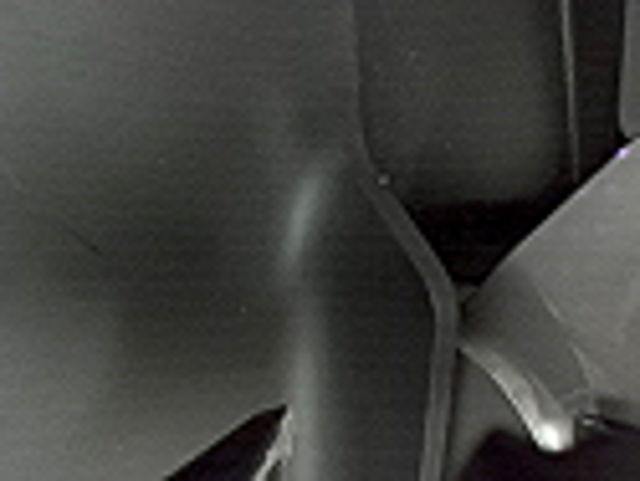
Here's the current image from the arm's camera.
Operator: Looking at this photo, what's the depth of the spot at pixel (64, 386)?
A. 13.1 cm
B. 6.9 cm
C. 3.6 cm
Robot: A.
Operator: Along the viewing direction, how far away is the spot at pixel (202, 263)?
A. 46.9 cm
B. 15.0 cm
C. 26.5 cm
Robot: B.
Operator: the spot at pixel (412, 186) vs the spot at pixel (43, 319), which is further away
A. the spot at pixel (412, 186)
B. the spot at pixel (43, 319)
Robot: A.
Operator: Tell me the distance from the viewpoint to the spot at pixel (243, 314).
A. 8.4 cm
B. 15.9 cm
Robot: B.
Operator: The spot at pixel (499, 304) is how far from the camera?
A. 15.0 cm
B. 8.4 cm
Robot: A.
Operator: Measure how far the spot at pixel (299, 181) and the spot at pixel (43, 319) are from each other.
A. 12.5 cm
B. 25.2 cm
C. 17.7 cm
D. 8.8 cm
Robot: D.
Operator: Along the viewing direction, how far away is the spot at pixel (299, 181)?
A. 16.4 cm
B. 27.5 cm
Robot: A.
